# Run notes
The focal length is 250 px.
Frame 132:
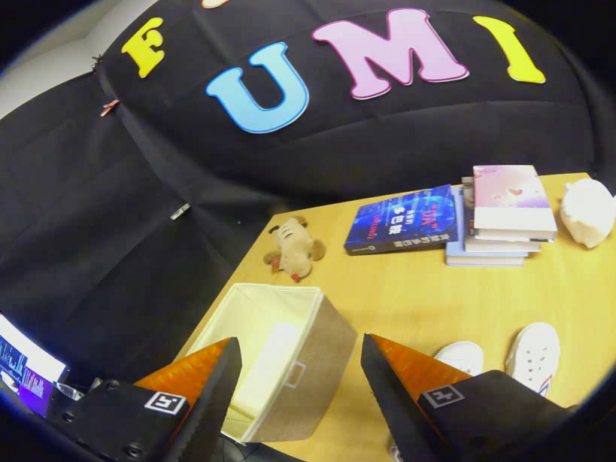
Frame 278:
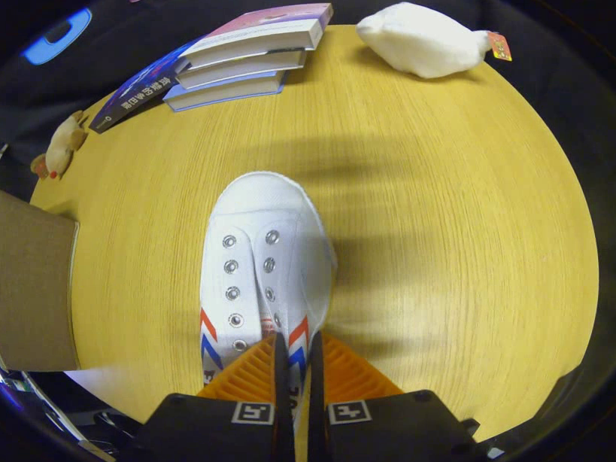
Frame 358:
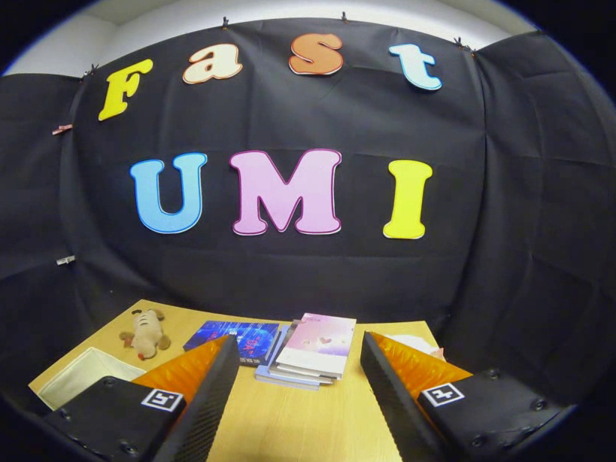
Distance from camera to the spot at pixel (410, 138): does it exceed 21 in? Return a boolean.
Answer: true
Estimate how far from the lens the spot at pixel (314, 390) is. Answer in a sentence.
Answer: That's 17.9 in.
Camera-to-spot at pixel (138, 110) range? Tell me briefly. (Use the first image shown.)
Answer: Somewhere near 32.4 in.
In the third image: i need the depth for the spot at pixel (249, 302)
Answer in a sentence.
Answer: I'd say 34.5 in.
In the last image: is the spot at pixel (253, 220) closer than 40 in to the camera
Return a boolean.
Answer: true
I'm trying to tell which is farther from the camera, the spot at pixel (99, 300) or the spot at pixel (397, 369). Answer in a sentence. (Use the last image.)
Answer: The spot at pixel (99, 300) is deeper.
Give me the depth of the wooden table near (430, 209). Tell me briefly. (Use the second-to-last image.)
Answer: Depth: 6.8 in.
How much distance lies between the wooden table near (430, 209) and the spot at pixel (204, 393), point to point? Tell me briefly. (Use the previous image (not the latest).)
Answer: Best guess: 7.6 in.
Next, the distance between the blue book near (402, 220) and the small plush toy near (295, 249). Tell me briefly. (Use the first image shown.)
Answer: Roughly 11.0 in in a straight line.
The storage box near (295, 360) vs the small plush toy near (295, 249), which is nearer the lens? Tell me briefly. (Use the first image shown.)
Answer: The storage box.
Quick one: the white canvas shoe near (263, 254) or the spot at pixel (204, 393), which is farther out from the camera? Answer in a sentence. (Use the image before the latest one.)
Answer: The white canvas shoe near (263, 254) is the more distant one.
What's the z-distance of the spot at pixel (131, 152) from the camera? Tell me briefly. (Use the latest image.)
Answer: 30.1 in from the camera.
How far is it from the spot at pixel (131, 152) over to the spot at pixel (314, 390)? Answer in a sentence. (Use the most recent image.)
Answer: That's roughly 44.2 in.
